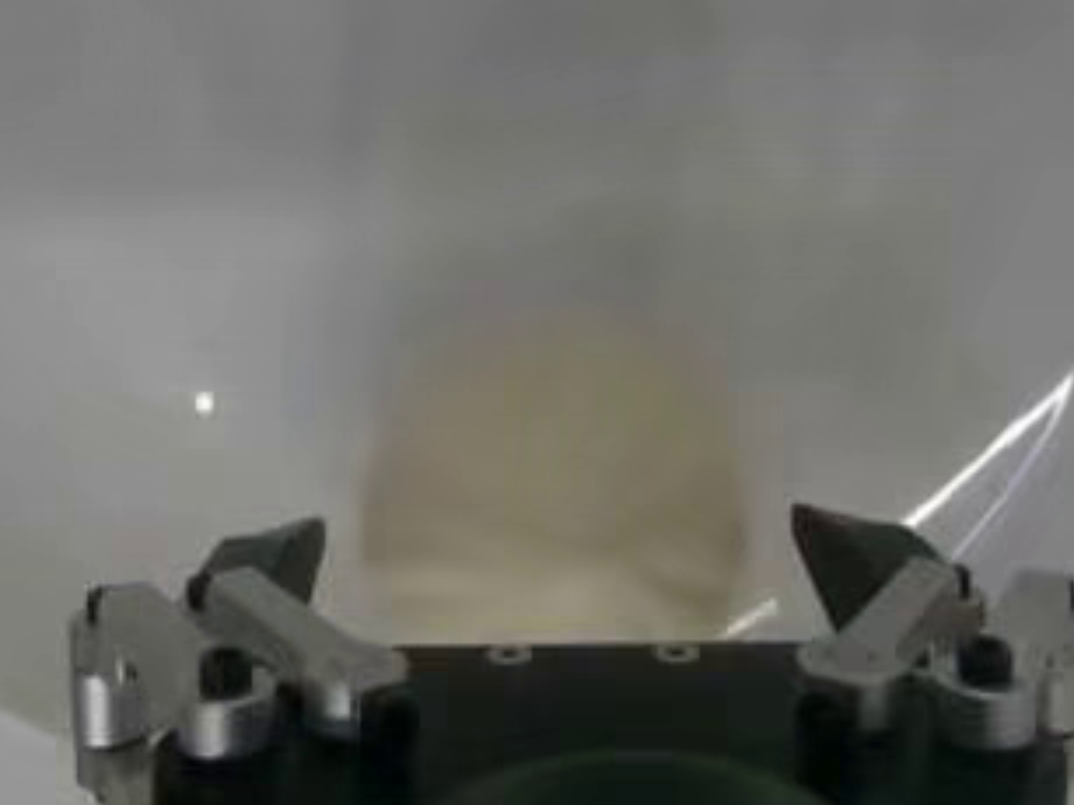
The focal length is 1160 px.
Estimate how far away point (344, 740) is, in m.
0.146
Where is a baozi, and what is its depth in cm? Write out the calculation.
Position in the image: (547, 481)
Endpoints: (366, 484), (744, 473)
Size in the image = sqrt((744 - 366)^2 + (484 - 473)^2) = 378 px
Physical size: about 8.3 cm
Depth = focal length * physical size / size in the image = 1160 * 8.3 / 378 = 25.5 cm
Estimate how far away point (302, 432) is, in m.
0.244
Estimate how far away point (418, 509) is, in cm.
24.9
